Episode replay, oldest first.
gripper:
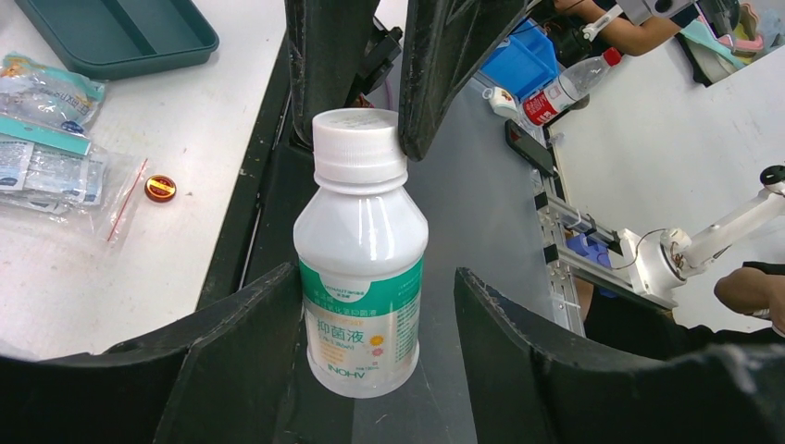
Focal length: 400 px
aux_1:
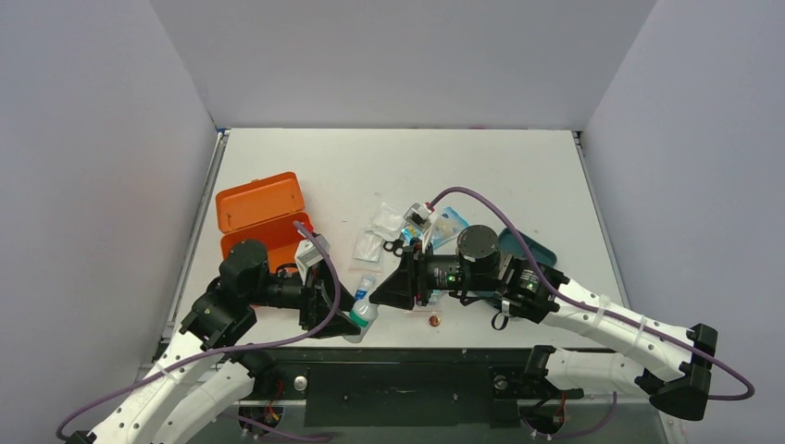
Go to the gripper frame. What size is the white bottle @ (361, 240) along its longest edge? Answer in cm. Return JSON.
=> {"answer_cm": 9.6}
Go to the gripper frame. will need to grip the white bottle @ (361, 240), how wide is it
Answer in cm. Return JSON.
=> {"answer_cm": 3.8}
